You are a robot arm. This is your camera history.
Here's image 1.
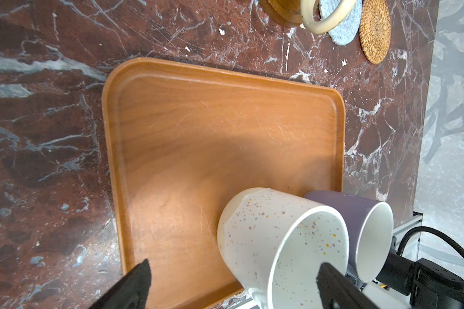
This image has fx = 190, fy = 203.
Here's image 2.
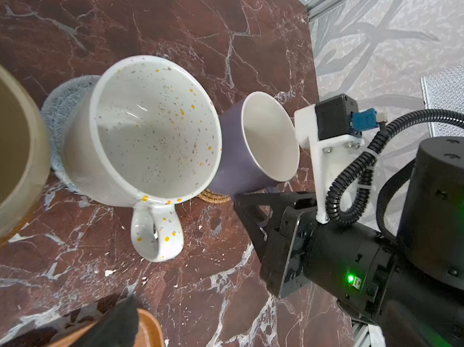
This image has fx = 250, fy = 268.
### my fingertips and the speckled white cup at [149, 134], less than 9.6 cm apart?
no

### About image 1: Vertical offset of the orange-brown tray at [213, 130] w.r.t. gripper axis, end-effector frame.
up by 3.3 cm

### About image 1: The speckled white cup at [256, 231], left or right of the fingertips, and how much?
right by 2.0 cm

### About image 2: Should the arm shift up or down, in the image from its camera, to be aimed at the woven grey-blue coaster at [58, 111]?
up

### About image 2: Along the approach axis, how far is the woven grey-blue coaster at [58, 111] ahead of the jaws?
14.1 cm

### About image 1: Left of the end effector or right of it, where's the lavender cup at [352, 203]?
right

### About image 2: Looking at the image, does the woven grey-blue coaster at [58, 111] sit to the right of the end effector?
no

